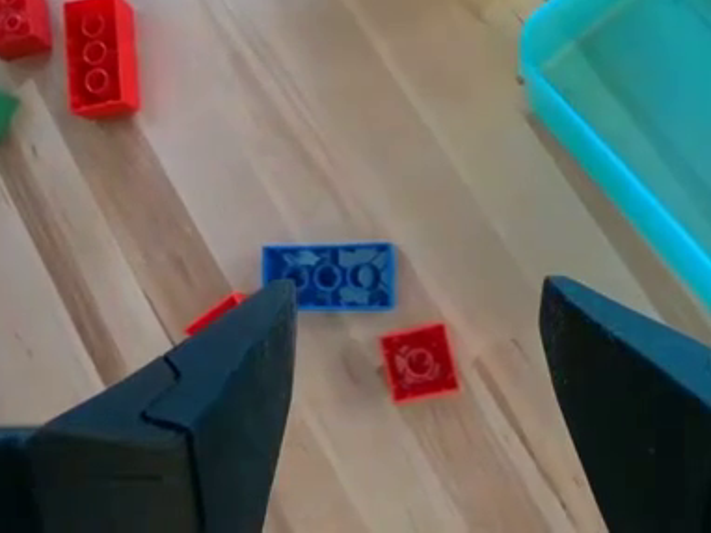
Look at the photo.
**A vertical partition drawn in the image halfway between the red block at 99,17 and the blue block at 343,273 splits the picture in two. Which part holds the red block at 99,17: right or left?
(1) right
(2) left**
(2) left

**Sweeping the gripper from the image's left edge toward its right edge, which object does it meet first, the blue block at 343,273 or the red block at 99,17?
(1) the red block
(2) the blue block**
(1) the red block

